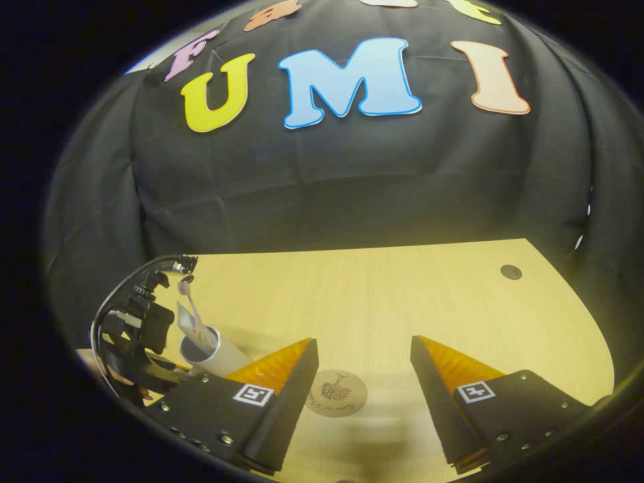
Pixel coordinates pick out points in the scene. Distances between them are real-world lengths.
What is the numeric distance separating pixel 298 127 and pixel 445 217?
47.3 cm

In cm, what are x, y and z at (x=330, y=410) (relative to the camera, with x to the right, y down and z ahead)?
(-0.5, 24.8, 20.0)

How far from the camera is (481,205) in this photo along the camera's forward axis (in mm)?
439

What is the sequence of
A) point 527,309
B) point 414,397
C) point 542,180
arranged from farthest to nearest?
1. point 542,180
2. point 527,309
3. point 414,397

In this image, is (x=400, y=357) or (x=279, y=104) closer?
(x=400, y=357)

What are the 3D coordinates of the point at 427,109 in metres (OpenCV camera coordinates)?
(0.226, -0.358, 0.372)

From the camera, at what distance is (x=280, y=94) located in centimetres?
45.7

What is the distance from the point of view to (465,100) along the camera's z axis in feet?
1.048

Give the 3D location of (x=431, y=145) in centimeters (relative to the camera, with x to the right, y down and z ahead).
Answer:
(24.4, -26.2, 41.6)

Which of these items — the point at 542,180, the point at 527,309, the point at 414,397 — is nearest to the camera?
the point at 414,397

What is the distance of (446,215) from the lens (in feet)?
1.599

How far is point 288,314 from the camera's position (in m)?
0.395

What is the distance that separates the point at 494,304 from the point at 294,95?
2.365 feet

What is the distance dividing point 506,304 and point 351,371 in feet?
1.006

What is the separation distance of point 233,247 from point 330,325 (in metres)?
0.538

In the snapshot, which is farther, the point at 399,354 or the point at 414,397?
the point at 399,354

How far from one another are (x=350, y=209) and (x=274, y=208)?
0.230 m

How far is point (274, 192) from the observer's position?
604 mm

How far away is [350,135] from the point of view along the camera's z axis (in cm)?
46.8

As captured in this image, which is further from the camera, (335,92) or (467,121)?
(335,92)

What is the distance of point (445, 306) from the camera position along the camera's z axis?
12.68 inches

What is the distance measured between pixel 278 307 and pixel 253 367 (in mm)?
329

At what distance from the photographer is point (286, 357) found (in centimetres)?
11.6
